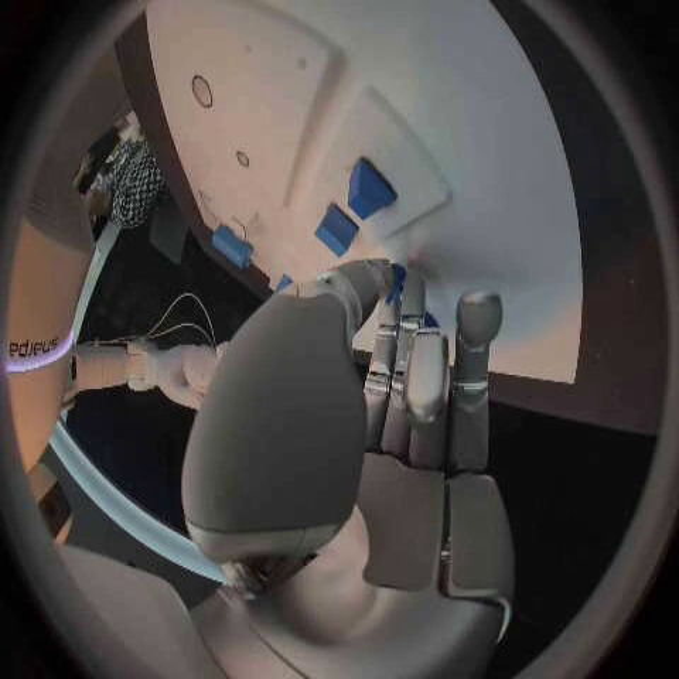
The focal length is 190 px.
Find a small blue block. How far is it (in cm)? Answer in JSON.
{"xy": [368, 191], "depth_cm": 7.5}
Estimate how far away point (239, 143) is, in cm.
9.5
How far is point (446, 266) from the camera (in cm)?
10.5
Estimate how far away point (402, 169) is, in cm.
6.9
